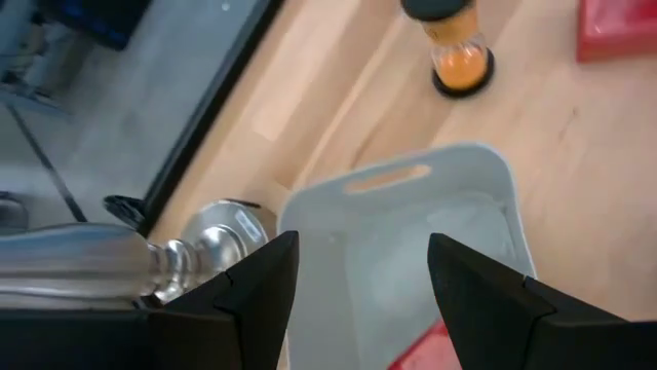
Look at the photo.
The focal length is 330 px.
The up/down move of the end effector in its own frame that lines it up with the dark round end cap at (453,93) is 37 mm up.
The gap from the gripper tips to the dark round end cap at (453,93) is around 194 mm.
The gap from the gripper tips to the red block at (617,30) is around 215 mm.
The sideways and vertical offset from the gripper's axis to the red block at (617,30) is 160 mm right and 77 mm up.
